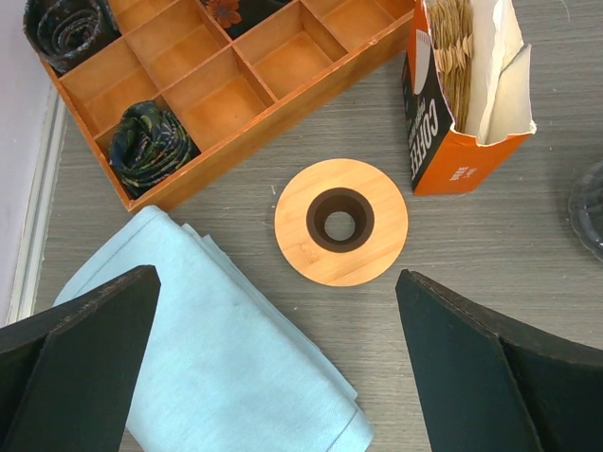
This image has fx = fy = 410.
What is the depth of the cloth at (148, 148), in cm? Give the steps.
True span: about 6.7 cm
Endpoints: (123, 114), (167, 175)
Span in the image = sqrt((167 - 123)^2 + (175 - 114)^2) = 75 px
Distance from the camera = focal length * true span / span in the image = 410 * 6.7 / 75 = 36.6 cm
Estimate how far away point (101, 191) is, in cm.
43.8
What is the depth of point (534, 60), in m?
0.411
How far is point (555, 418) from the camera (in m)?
0.065
